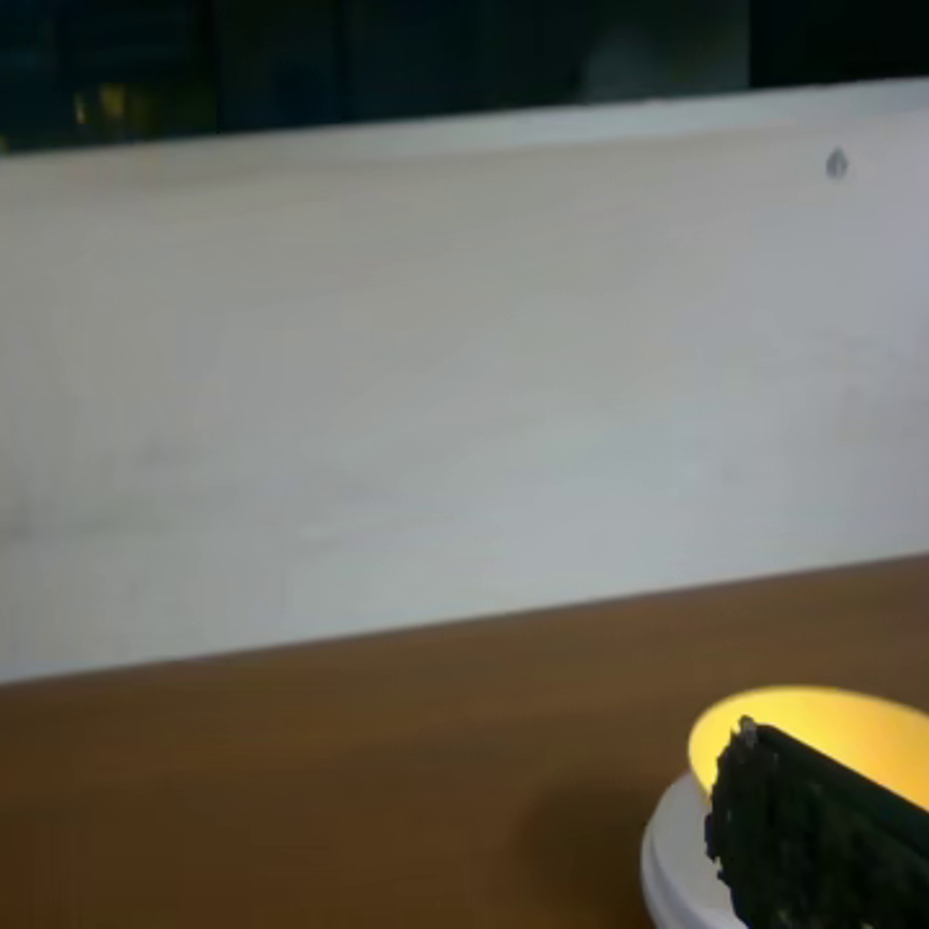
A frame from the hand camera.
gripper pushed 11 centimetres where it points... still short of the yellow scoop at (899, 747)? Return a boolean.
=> True
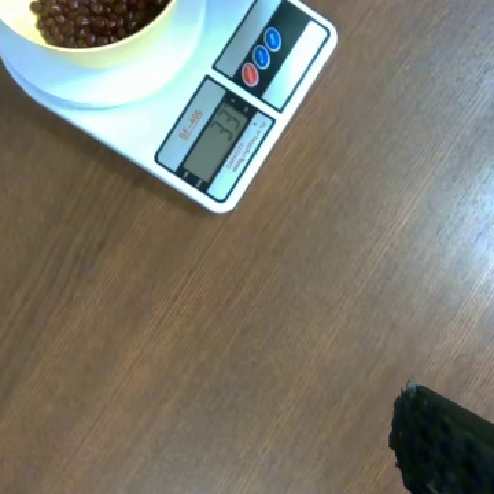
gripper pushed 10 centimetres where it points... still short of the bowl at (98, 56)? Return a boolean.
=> True
